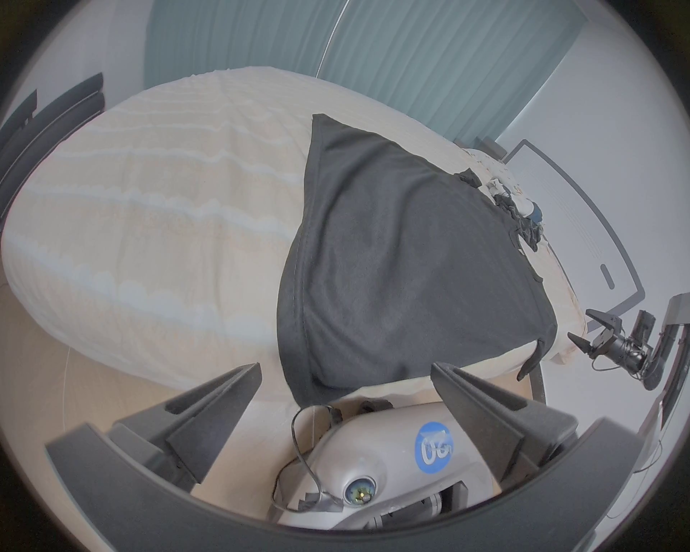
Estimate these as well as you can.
the surface at column 273, row 232 observed depth (centimeters): 13.5
d(the surface at column 252, row 341, the surface at column 273, row 232) (centimeters): 8.0
depth reading for the surface at column 186, row 179 (centimeters): 12.5
the surface at column 252, row 341 depth from viewpoint (centimeters): 10.2
distance from the surface at column 340, row 373 to the surface at column 186, row 179 (centimeters): 20.8
